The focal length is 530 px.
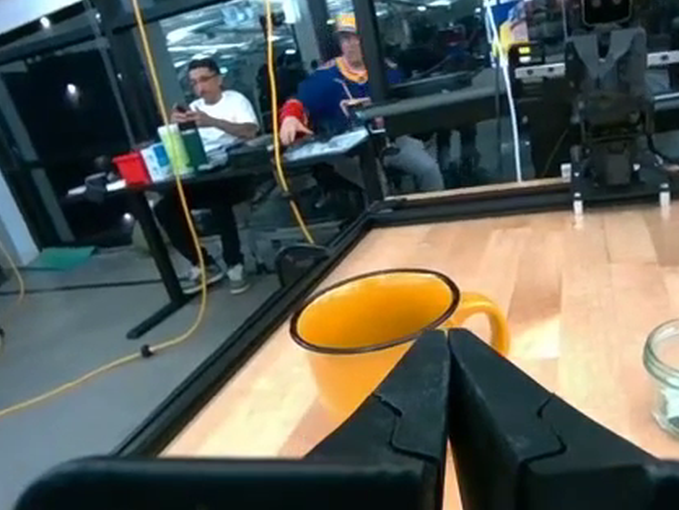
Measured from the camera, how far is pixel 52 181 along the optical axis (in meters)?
4.728

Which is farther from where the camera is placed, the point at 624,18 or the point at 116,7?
the point at 116,7

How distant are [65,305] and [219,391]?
3.844m

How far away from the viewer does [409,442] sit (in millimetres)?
61

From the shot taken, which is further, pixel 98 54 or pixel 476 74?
pixel 98 54

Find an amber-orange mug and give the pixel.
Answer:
(376, 336)

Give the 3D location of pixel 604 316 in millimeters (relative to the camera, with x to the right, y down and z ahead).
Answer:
(236, 55, 444)

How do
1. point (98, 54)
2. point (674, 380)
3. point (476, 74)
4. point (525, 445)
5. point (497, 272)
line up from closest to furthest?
point (525, 445) → point (674, 380) → point (497, 272) → point (476, 74) → point (98, 54)

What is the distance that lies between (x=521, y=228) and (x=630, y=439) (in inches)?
16.71

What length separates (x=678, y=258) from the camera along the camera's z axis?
1.669 feet

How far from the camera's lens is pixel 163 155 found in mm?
2535

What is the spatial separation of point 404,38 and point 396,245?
0.686 metres

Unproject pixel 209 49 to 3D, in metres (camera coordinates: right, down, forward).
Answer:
(-0.846, -1.351, 3.608)

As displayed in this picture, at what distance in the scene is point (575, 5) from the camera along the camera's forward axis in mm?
486

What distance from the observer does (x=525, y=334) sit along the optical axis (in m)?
0.452

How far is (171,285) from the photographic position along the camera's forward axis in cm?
330.1

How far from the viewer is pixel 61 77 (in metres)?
4.351

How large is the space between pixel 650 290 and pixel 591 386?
0.532ft
